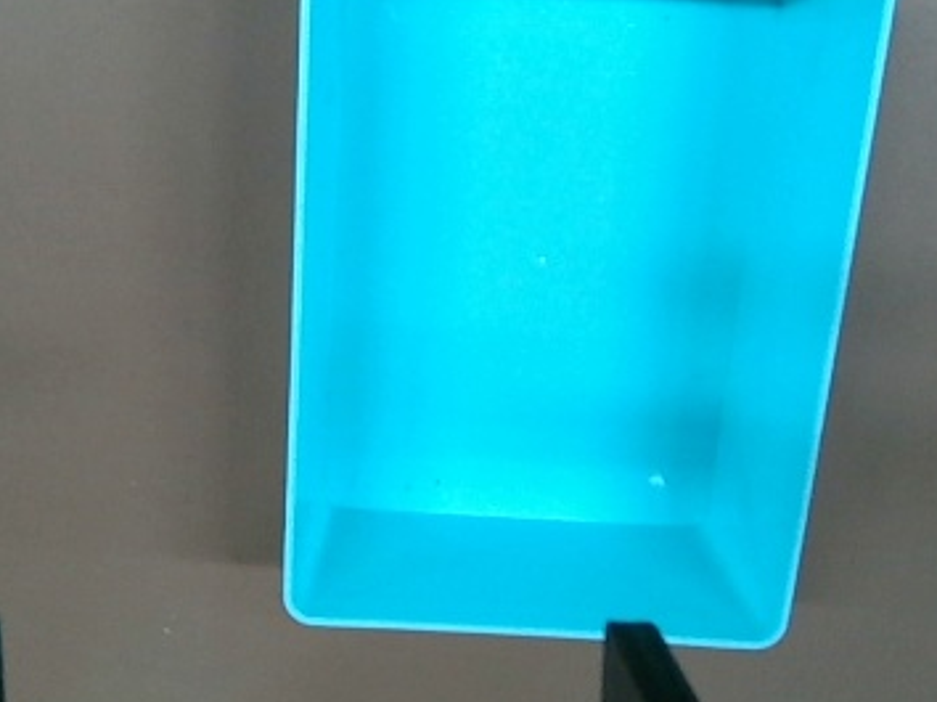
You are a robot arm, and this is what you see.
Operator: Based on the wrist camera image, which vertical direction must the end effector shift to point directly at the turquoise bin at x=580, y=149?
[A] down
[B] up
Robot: B
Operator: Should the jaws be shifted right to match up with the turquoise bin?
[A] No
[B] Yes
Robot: B
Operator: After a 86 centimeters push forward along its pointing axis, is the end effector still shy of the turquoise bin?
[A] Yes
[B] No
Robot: B
